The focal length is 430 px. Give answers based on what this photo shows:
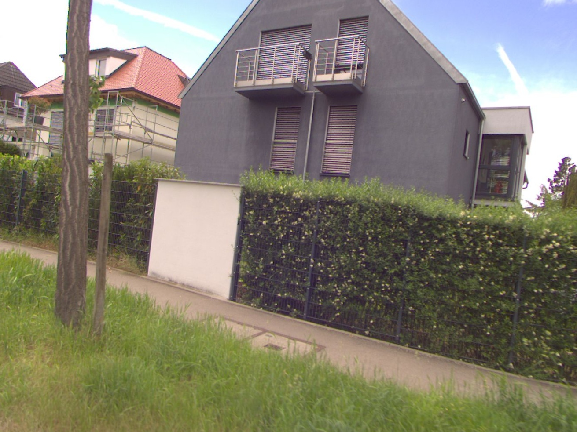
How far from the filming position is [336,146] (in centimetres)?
1451

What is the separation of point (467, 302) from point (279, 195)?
9.68ft

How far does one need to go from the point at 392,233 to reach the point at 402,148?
26.6 ft

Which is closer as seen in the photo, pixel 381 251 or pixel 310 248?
pixel 381 251

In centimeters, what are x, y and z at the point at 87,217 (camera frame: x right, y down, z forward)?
(-171, 1, 369)

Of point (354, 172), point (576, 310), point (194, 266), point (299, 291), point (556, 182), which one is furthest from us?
point (556, 182)

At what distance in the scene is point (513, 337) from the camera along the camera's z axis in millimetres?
5185

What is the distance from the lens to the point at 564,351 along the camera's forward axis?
18.1ft

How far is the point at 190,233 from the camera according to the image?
7360 mm

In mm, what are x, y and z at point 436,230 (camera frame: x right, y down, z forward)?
(1873, 178, 5501)

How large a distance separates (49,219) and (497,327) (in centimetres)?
908

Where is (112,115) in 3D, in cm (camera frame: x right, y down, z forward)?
(-931, -512, 2302)

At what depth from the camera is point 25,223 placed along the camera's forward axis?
34.4ft

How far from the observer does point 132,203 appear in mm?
8428

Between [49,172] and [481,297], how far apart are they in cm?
923

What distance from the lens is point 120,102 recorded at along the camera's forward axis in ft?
81.3

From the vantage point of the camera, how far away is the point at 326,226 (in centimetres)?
612

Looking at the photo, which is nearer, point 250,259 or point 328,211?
point 328,211

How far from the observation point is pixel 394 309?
5.98 meters

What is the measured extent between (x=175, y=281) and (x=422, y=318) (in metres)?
4.12

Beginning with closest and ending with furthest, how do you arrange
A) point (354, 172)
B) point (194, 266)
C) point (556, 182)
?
point (194, 266) < point (354, 172) < point (556, 182)

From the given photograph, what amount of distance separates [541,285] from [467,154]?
10.1m

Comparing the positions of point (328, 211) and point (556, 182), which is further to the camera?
point (556, 182)
